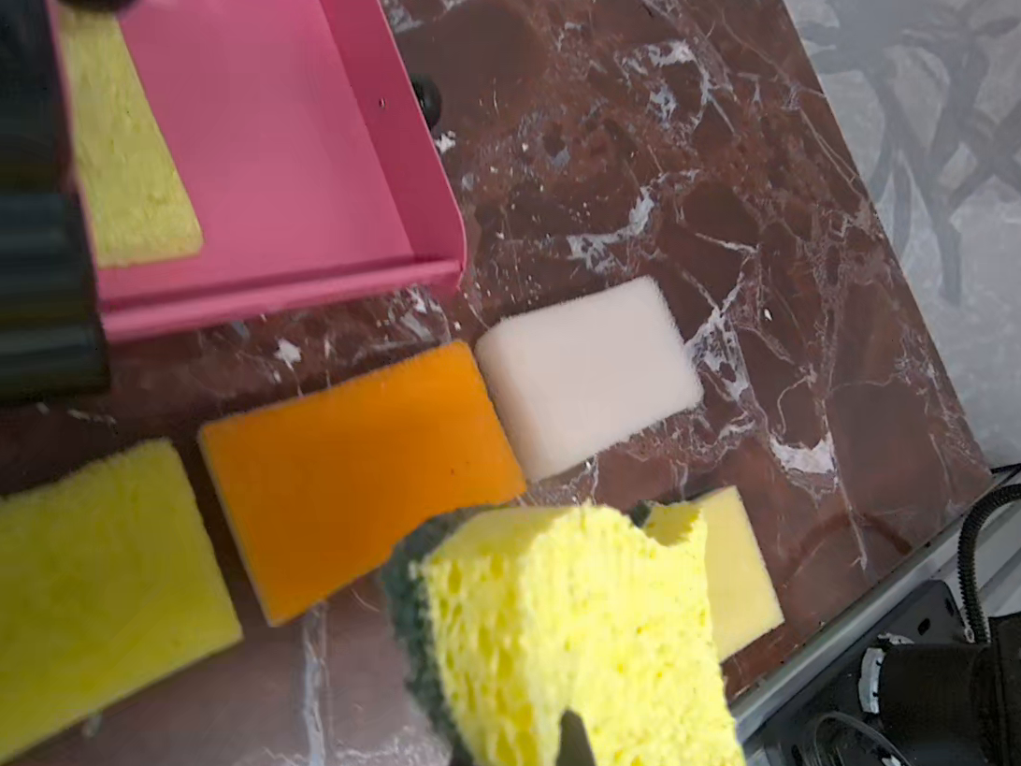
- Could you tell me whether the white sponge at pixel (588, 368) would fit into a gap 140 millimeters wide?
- Yep.
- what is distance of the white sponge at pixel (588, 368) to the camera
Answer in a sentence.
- It's 307 millimeters away.
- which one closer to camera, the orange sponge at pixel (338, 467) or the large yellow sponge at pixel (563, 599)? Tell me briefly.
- The large yellow sponge, by the look of it.
